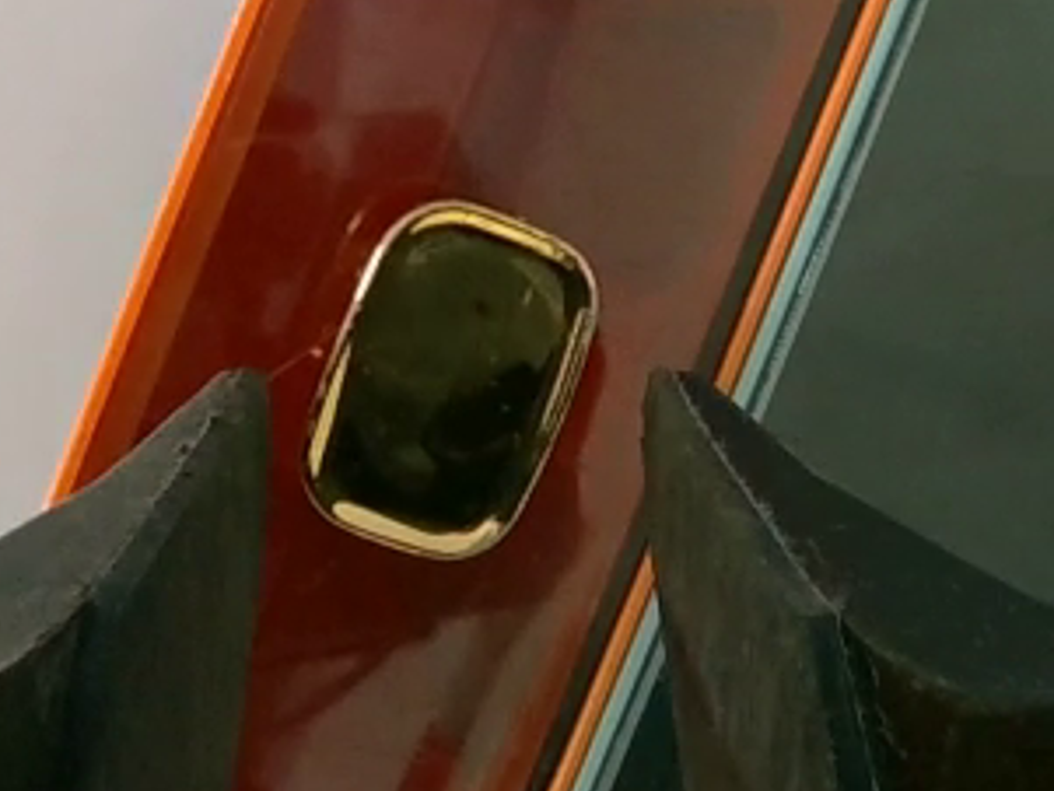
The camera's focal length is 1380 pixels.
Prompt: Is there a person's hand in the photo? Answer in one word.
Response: No

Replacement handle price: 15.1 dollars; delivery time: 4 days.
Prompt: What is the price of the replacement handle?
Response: The replacement handle costs 15.1 dollars.

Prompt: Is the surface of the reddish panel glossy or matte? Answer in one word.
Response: Glossy

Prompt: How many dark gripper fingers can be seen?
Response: There are two dark gripper fingers in view.

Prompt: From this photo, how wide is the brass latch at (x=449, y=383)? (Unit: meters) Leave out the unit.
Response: 0.027

